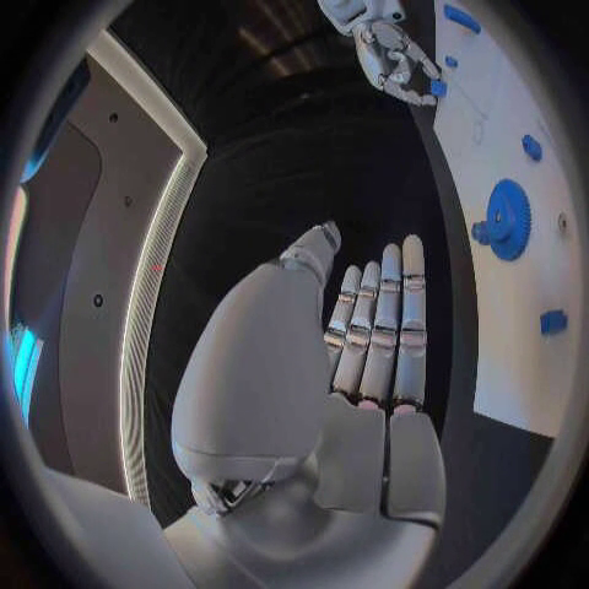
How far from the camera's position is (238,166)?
3.325 feet

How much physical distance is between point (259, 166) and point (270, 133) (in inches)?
12.75

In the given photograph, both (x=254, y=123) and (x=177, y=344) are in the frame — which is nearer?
(x=177, y=344)

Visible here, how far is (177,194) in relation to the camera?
46.81 inches

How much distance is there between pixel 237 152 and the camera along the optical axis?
1.102 metres

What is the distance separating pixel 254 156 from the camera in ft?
3.167

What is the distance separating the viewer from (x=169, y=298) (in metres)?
0.928

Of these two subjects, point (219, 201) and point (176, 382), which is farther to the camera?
point (219, 201)

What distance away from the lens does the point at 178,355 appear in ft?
2.514

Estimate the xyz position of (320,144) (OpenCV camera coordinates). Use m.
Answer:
(0.126, -0.644, 0.744)

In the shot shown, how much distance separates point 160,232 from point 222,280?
0.918 meters

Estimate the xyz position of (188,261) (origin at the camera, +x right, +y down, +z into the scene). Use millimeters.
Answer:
(-704, -171, 934)

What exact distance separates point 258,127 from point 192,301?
47.26 inches

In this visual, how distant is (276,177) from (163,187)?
3.915 ft

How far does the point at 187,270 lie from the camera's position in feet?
2.995

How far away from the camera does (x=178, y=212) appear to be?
1.187 meters

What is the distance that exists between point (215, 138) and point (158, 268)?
126.0 centimetres

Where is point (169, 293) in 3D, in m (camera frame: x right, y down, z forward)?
(-0.872, -0.005, 0.944)

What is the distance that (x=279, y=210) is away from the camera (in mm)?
726

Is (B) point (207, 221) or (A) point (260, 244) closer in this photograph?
(A) point (260, 244)

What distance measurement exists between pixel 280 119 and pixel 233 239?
34.38 inches
